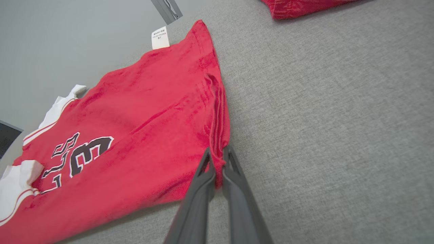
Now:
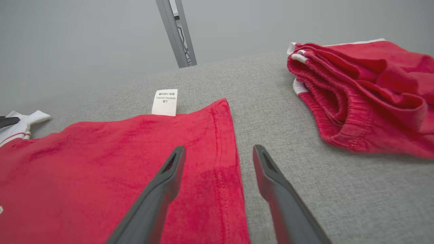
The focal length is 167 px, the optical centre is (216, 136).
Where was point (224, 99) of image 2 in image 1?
[200, 19]
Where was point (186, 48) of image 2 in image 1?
[174, 12]
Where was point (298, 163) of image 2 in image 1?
[256, 39]
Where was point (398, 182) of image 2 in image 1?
[328, 24]
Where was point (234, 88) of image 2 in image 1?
[211, 15]
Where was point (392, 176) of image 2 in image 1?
[324, 22]
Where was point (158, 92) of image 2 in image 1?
[153, 33]
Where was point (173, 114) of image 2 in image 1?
[168, 45]
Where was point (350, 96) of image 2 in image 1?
out of view
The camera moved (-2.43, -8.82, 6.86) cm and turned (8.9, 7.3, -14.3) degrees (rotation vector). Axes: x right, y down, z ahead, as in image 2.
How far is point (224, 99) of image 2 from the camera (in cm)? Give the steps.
In image 1: (200, 19)
Lens distortion: small
Without the rotation = (200, 19) rotated by (-8.9, -7.3, 14.3) degrees = (205, 50)
Parallax in y = 50 − 99 = -49 px
Pixels from centre = 50 − 136 = -86 px
Depth = (focal length × move down − pixels from centre × move ahead) ÷ parallax = (167 × (-8.82) − (-86) × 6.86) ÷ (-49) = (-1472.94 − (-589.96)) ÷ (-49) = -882.98 ÷ (-49) = 18.0 cm
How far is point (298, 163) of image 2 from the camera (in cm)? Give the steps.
In image 1: (256, 39)
Lens distortion: small
Without the rotation = (256, 39) rotated by (-8.9, -7.3, 14.3) degrees = (250, 82)
Parallax in y = 82 − 163 = -81 px
Pixels from centre = 82 − 136 = -54 px
Depth = (focal length × move down − pixels from centre × move ahead) ÷ parallax = (167 × (-8.82) − (-54) × 6.86) ÷ (-81) = (-1472.94 − (-370.44)) ÷ (-81) = -1102.5 ÷ (-81) = 13.6 cm
